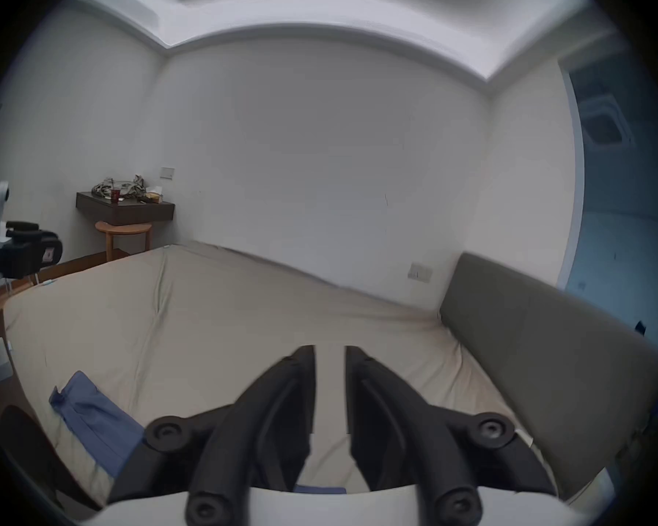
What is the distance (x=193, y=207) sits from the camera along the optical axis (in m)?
1.408

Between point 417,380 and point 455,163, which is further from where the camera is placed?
point 455,163

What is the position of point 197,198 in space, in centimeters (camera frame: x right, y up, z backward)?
(-103.5, 50.7, -138.9)

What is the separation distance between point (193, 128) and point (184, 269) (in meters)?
1.239

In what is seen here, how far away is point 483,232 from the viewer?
1.170m

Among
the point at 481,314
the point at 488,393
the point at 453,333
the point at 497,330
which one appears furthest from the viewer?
the point at 453,333

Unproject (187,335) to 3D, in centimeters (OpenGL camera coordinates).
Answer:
(-45.4, -23.4, -54.8)

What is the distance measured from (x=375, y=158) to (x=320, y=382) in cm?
130.9

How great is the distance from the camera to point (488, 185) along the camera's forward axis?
1152 millimetres

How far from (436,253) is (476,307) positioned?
50.8cm

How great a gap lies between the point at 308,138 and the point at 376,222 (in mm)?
744

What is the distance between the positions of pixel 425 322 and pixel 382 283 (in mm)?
410

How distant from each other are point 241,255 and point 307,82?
1389 mm

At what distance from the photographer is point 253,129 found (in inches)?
49.17

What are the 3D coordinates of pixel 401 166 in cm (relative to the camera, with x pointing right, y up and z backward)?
(49.0, 65.0, -125.9)

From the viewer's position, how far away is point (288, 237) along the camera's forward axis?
1.420 m

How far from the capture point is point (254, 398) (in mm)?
64

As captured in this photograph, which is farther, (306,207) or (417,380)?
(306,207)

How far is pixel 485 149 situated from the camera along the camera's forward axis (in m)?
1.160

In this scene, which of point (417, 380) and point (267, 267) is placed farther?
point (267, 267)

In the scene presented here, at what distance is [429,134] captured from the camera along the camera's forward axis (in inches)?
46.72

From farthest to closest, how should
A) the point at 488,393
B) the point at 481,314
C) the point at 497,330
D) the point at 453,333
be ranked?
the point at 453,333, the point at 481,314, the point at 497,330, the point at 488,393

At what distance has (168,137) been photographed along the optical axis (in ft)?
4.158
